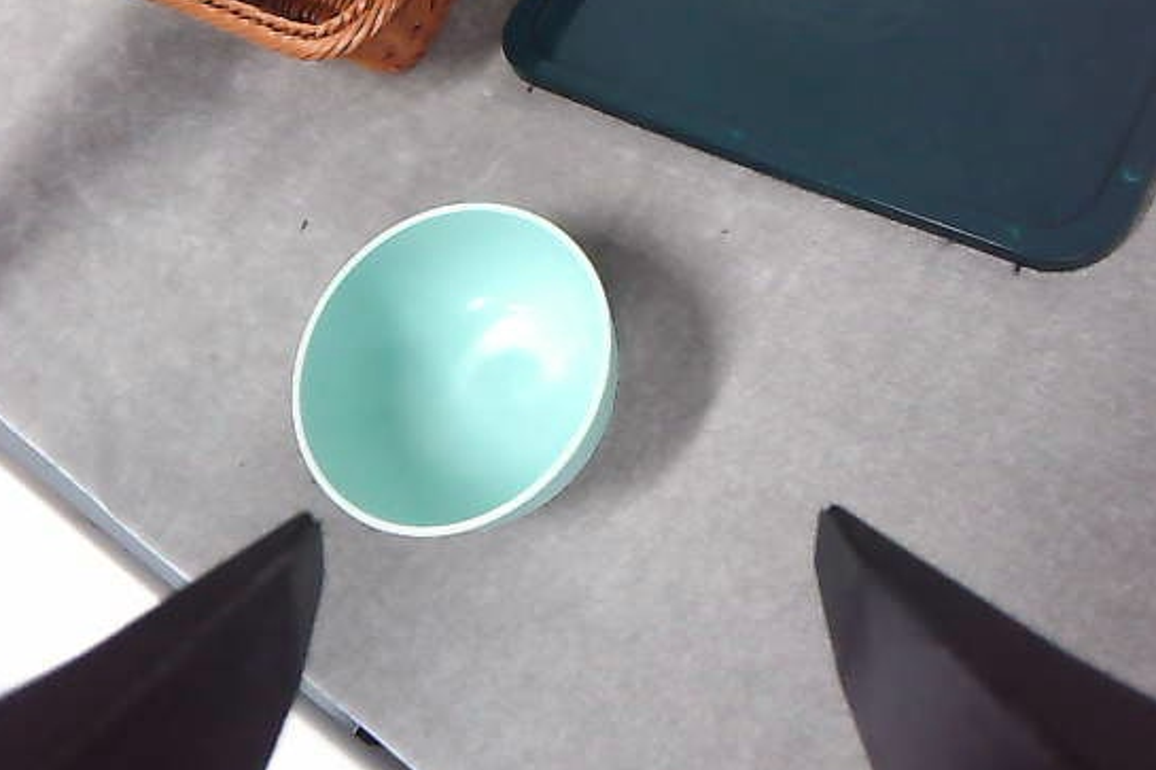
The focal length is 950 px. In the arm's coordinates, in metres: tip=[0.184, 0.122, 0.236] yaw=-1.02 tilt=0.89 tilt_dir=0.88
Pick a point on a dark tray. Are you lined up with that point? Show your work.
Dark tray: pixel (870, 7)
Spot straight below the gripper: (818, 688)
Error right in the image ≈ 0.050 m
Error up in the image ≈ 0.249 m
Image right, in the arm's axes = (cos(yaw), sin(yaw)) = (cos(-1.02), sin(-1.02)) = (0.523, -0.852)
Image up, in the arm's axes = (-sin(yaw), cos(yaw)) = (0.852, 0.523)
Move = error right × image right + error up × image up = 0.050 × (0.523, -0.852) + 0.249 × (0.852, 0.523) = (0.238, 0.088) m
Target = tip + move = (0.184, 0.122) + (0.238, 0.088) = (0.422, 0.210) m
Length of the move = √(0.238² + 0.088²) = 0.254 m
Lined up (within 0.02 m)? 0.254 ≥ 0.02, so no
